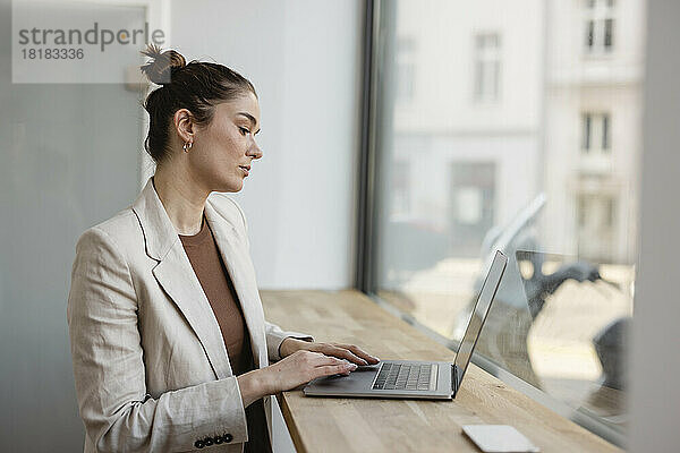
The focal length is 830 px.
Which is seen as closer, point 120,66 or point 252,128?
point 252,128

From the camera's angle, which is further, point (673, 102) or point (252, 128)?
point (252, 128)

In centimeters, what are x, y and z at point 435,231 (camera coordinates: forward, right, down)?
(240, 28, 1)

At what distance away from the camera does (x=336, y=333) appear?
2.17 m

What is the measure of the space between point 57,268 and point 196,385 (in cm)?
123

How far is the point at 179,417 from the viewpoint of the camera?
1.41 m

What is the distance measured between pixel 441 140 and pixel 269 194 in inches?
32.8

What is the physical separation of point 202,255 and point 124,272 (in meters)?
0.28

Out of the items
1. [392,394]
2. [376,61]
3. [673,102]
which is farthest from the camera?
[376,61]

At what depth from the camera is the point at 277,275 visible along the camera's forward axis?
3.03 metres

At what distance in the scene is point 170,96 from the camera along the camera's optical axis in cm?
171

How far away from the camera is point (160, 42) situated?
2.66 metres

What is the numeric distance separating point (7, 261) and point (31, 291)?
0.38ft

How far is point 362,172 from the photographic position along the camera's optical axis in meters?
3.07

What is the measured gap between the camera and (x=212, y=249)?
5.72 ft

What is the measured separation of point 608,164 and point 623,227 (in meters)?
0.13

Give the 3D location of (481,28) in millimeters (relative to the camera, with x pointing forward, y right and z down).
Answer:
(2094, 358, -501)

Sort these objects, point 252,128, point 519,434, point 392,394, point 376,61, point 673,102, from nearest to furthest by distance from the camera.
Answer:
point 673,102
point 519,434
point 392,394
point 252,128
point 376,61

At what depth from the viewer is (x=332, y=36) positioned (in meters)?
3.03

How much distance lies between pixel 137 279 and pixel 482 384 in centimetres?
70

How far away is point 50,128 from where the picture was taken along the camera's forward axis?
8.28ft

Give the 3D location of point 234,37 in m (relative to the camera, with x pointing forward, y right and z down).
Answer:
(2.89, -0.37, -0.66)

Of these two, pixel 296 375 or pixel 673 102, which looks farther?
pixel 296 375
